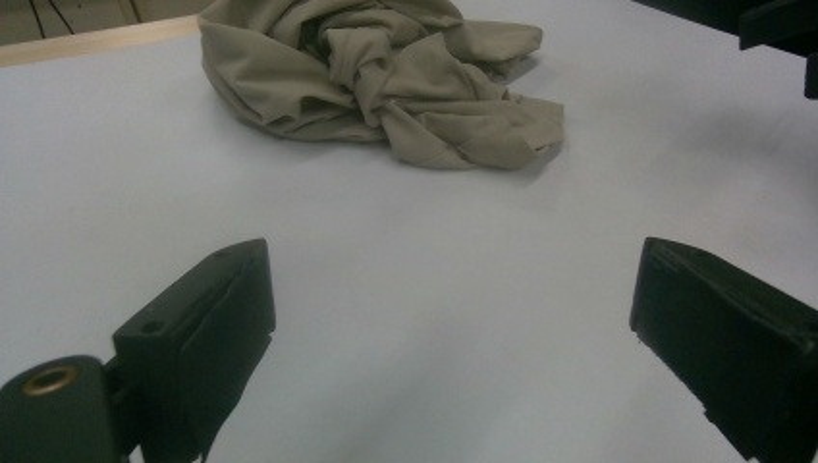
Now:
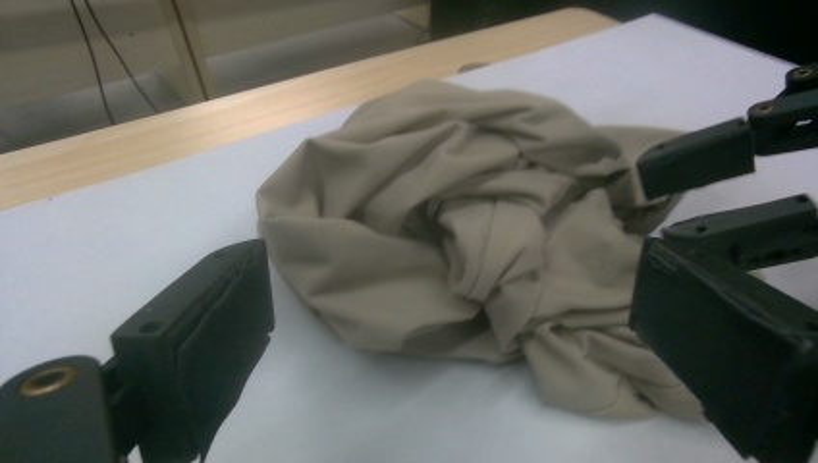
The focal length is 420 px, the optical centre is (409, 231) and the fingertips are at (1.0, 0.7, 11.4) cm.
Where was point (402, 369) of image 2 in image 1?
[304, 148]
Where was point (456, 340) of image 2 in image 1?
[340, 126]
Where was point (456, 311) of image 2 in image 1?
[334, 95]
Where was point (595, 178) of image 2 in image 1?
[438, 27]
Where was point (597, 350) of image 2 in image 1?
[431, 123]
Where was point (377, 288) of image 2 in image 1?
[281, 79]
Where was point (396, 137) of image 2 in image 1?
out of view
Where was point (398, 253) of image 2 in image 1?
[296, 58]
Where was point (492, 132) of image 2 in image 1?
out of view
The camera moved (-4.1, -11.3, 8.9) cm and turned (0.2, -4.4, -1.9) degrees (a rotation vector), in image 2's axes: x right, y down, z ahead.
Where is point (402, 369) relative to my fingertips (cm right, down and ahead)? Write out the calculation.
Same point in image 1: (304, 148)
Lens distortion: small
Without the rotation = (304, 148) rotated by (-0.2, 4.4, 1.9) degrees = (340, 148)
Disparity in y = 148 - 369 = -221 px
Pixels from centre = 148 - 231 = -83 px
Depth = (focal length × move down - pixels from centre × move ahead) / disparity = (420 × (-11.3) - (-83) × 8.9) / (-221) = (-4746 - (-738.7)) / (-221) = -4007.3 / (-221) = 18.1 cm
Right of the camera = (x - centre x) × depth / focal length = (402 - 409) × 18.1 / 420 = -0.3 cm
Down from the camera = (y - centre y) × depth / focal length = (369 - 231) × 18.1 / 420 = 5.9 cm
From the fingertips = (right, down, depth) - fingertips = (-0.3, 5.9, 18.1) - (1.0, 0.7, 11.4) = (-1.3, 5.2, 6.7) cm
If I closed now, would that point be between the fingertips? no
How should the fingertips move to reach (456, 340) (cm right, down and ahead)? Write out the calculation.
Same point in image 1: (340, 126)
Lens distortion: small
Without the rotation = (340, 126) rotated by (-0.2, 4.4, 1.9) degrees = (376, 127)
Disparity in y = 127 - 340 = -213 px
Pixels from centre = 127 - 231 = -104 px
Depth = (focal length × move down - pixels from centre × move ahead) / disparity = (420 × (-11.3) - (-104) × 8.9) / (-213) = (-4746 - (-925.6)) / (-213) = -3820.4 / (-213) = 17.9 cm
Right of the camera = (x - centre x) × depth / focal length = (456 - 409) × 17.9 / 420 = 2.0 cm
Down from the camera = (y - centre y) × depth / focal length = (340 - 231) × 17.9 / 420 = 4.6 cm
From the fingertips = (right, down, depth) - fingertips = (2.0, 4.6, 17.9) - (1.0, 0.7, 11.4) = (1.0, 3.9, 6.5) cm
If I closed now, would that point be between the fingertips? no
